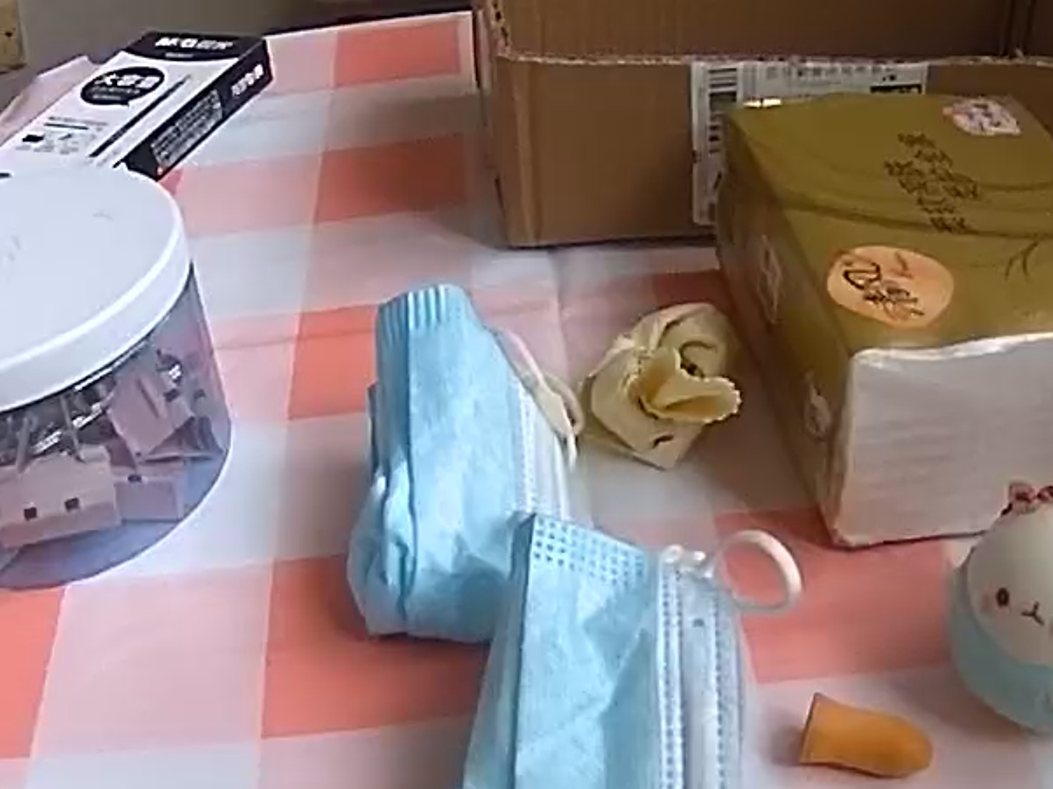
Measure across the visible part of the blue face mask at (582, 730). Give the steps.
Physical size ~ 5.1 cm
Opposite edges: (475, 712), (742, 759)
Size in pixels = sqrt((742 - 475)**2 + (759 - 712)**2) = 271 px
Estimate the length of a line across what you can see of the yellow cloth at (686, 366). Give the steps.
Physical size ~ 4.4 cm
Opposite edges: (605, 438), (731, 327)
Size in pixels = sqrt((731 - 605)**2 + (438 - 327)**2) = 168 px
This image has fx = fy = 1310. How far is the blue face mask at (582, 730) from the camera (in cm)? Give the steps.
Distance from the camera = focal length * physical size / size in pixels = 1310 * 5.1 / 271 = 24.7 cm
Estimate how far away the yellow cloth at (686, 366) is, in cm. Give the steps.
Distance from the camera = focal length * physical size / size in pixels = 1310 * 4.4 / 168 = 34.3 cm
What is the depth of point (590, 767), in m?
0.238
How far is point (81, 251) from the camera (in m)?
0.299
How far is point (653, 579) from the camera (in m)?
0.258
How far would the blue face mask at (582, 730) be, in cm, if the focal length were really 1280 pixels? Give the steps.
Distance from the camera = focal length * physical size / size in pixels = 1280 * 5.1 / 271 = 24.1 cm
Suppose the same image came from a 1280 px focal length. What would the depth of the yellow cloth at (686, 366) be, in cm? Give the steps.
Distance from the camera = focal length * physical size / size in pixels = 1280 * 4.4 / 168 = 33.5 cm
